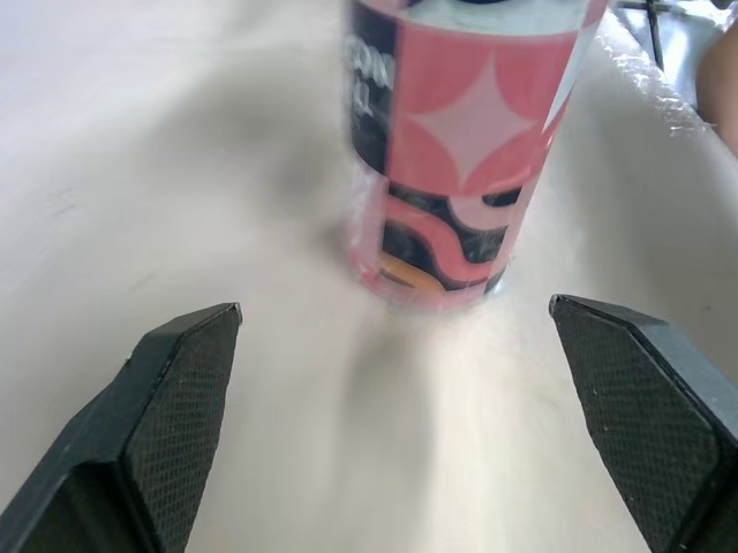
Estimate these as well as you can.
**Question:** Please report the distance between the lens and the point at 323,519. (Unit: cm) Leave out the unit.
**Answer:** 11.1

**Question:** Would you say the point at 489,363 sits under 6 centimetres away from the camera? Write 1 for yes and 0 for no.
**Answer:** 0

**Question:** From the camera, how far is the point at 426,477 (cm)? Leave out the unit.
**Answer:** 12.0

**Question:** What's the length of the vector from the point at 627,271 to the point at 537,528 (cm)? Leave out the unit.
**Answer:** 10.6

